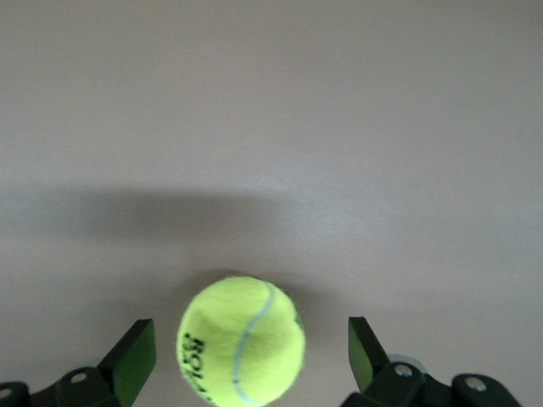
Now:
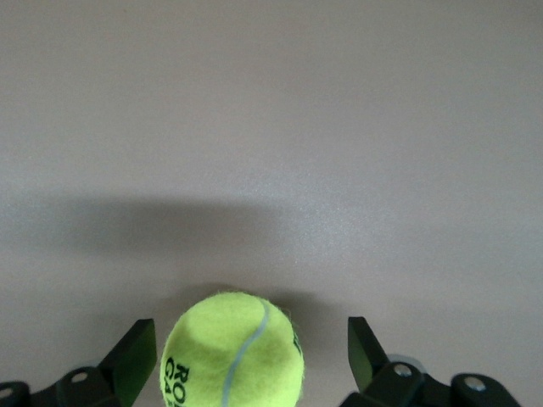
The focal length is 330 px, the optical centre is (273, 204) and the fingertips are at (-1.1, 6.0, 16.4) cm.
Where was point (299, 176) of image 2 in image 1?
[299, 170]
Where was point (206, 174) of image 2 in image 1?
[213, 168]
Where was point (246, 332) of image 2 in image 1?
[253, 310]
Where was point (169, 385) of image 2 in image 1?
[186, 356]
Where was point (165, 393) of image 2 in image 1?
[182, 364]
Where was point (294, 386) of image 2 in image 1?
[296, 357]
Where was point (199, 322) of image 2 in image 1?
[211, 302]
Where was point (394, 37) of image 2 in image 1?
[387, 38]
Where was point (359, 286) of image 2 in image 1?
[355, 271]
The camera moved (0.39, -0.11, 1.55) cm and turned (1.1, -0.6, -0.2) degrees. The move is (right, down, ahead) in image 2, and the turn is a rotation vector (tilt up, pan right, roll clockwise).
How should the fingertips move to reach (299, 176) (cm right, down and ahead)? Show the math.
In image 1: (299, 170)
Lens distortion: small
Corrected for the turn = (299, 170) rotated by (-1.1, 0.6, 0.2) degrees = (303, 176)
Disparity in x = 303 - 299 = 4 px, too small to triangulate
Estimated depth: about 20.2 cm
Right of the camera = (x - centre x) * depth / focal length = (299 - 273) * 20.2 / 330 = 1.6 cm
Down from the camera = (y - centre y) * depth / focal length = (176 - 204) * 20.2 / 330 = -1.7 cm
From the fingertips = (right, down, depth) - fingertips = (1.6, -1.7, 20.2) - (-1.1, 6.0, 16.4) = (2.7, -7.7, 3.8) cm
If I closed now, would that point be between the fingertips? no
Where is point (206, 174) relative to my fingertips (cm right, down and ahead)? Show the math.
In image 1: (213, 168)
Lens distortion: small
Corrected for the turn = (213, 168) rotated by (-1.1, 0.6, 0.2) degrees = (217, 174)
Disparity in x = 217 - 206 = 11 px
Pixels from centre = 217 - 273 = -56 px
Depth = (focal length * move right - pixels from centre * move ahead) / disparity = (330 * 0.39 - (-56) * 1.55) / 11 = (128.7 - (-86.8)) / 11 = 215.5 / 11 = 19.6 cm
Right of the camera = (x - centre x) * depth / focal length = (206 - 273) * 19.6 / 330 = -4.0 cm
Down from the camera = (y - centre y) * depth / focal length = (174 - 204) * 19.6 / 330 = -1.8 cm
From the fingertips = (right, down, depth) - fingertips = (-4.0, -1.8, 19.6) - (-1.1, 6.0, 16.4) = (-2.9, -7.8, 3.2) cm
If I closed now, would that point be between the fingertips? no
